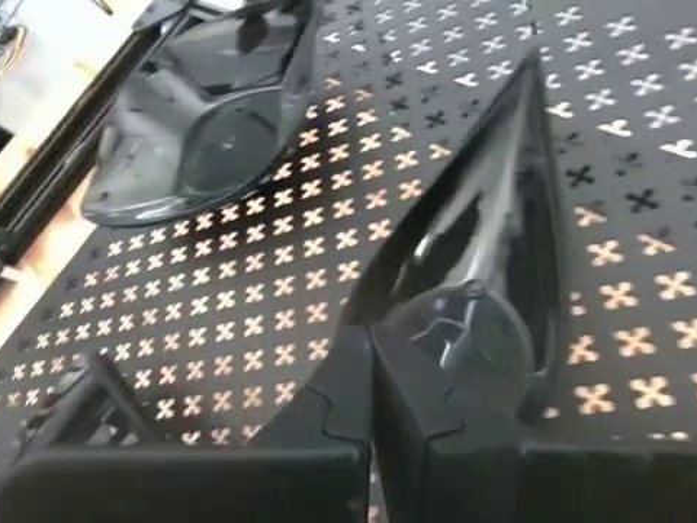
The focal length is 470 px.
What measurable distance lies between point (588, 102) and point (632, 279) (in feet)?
0.18

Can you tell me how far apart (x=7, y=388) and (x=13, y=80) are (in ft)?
10.57

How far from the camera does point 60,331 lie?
18.5 centimetres

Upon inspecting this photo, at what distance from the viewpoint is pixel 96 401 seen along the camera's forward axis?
0.14 meters

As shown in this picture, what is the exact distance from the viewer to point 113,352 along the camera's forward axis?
0.559 feet

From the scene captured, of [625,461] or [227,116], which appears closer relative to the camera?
[625,461]

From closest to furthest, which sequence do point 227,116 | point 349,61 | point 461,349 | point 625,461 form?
point 625,461 < point 461,349 < point 227,116 < point 349,61

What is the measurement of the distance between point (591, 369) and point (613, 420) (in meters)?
0.01

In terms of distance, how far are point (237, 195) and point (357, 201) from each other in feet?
0.13

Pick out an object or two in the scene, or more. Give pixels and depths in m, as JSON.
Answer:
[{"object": "teardrop-shaped glossy plate", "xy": [482, 218], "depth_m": 0.113}]

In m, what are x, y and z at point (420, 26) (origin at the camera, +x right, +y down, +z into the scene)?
(0.026, -0.085, 0.173)

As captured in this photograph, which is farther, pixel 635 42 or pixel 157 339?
pixel 157 339

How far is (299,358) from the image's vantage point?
141 mm

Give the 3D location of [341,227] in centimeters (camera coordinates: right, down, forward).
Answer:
(-0.2, -1.1, 15.3)

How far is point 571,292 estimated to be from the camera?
118 millimetres

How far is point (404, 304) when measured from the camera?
0.12 meters

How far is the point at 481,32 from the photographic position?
6.35 inches

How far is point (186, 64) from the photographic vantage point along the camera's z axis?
167 mm
